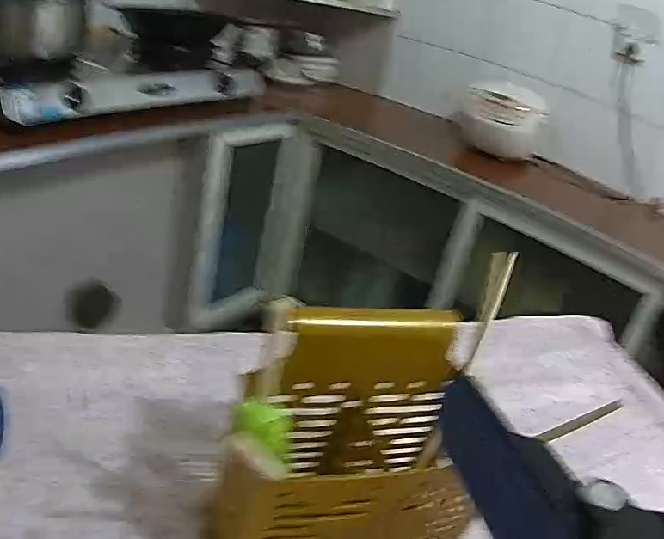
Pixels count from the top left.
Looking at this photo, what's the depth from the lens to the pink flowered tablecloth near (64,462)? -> Estimated at 0.324 metres.
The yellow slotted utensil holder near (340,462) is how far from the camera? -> Depth: 0.333 metres.
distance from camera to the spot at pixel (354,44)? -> I'd estimate 1.876 metres.
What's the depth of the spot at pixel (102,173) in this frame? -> It's 1.033 metres away.
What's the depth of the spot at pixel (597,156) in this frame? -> Estimated at 1.544 metres.
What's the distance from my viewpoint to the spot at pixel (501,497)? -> Estimated at 0.095 metres.
